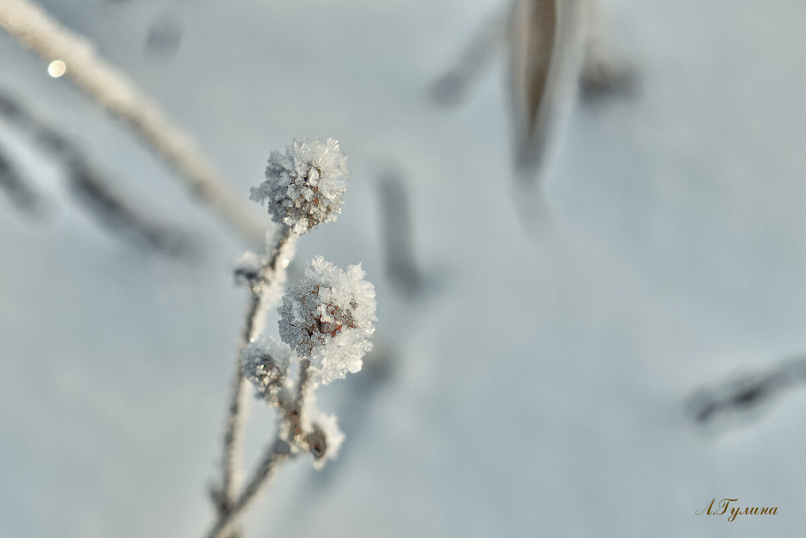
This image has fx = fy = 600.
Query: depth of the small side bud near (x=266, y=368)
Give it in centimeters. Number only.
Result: 5.2
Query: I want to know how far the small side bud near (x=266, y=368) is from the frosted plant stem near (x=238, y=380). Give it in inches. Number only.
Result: 0.5
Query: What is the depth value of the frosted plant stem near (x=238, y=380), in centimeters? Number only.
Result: 6.2
